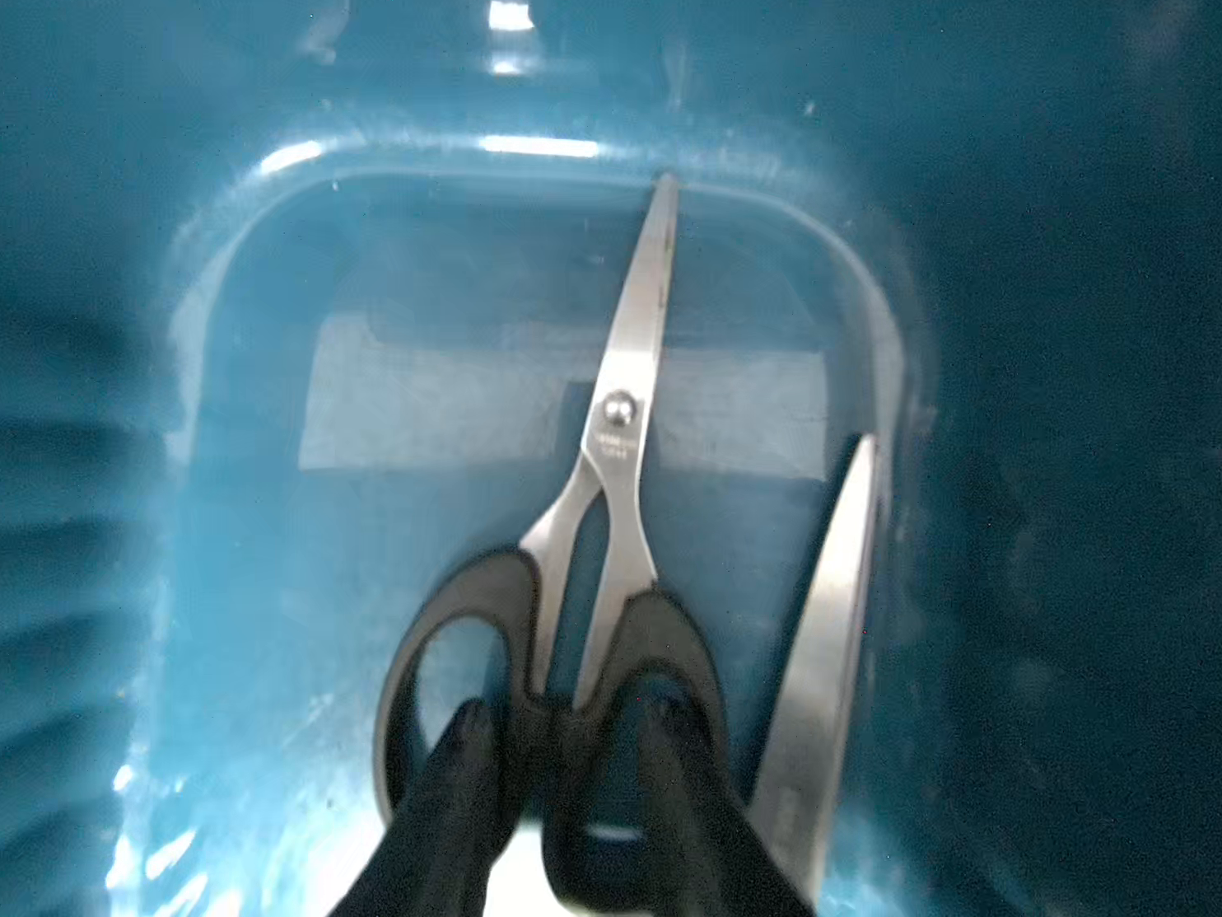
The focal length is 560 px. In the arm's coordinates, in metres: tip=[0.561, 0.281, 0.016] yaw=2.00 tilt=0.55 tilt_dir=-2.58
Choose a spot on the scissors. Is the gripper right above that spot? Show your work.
Scissors: pixel (507, 589)
Where the gripper would land: (580, 722)
Gap right in the picture ≈ -0.012 m
Gap up in the picture ≈ 0.022 m
Picture right, in the arm's axes = (cos(yaw), sin(yaw)) = (cos(2.00), sin(2.00)) = (-0.416, 0.909)
Picture up, in the arm's axes = (-sin(yaw), cos(yaw)) = (-0.909, -0.416)
Move = gap right × picture right + gap up × picture up = -0.012 × (-0.416, 0.909) + 0.022 × (-0.909, -0.416) = (-0.015, -0.020) m
New position = tip + move = (0.561, 0.281) + (-0.015, -0.020) = (0.546, 0.261) m
Length of the move = √((-0.015)² + (-0.020)²) = 0.025 m
Lined up (within 0.02 m)? 0.025 ≥ 0.02, so no
